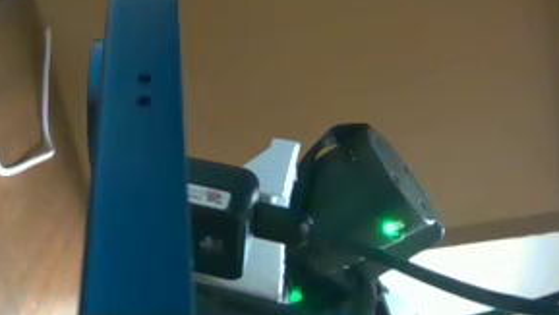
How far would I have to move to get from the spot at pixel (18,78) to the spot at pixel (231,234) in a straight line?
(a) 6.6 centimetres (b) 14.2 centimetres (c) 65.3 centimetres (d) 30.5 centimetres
(c)

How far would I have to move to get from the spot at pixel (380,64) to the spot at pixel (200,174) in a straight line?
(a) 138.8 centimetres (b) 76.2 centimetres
(b)

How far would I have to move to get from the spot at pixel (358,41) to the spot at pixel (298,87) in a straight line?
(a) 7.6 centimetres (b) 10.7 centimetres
(b)

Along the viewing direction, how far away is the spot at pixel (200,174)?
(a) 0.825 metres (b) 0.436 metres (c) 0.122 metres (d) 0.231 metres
(d)

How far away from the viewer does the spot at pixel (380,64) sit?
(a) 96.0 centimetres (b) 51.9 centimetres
(a)

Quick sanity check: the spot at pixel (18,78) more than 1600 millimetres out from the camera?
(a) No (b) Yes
(a)

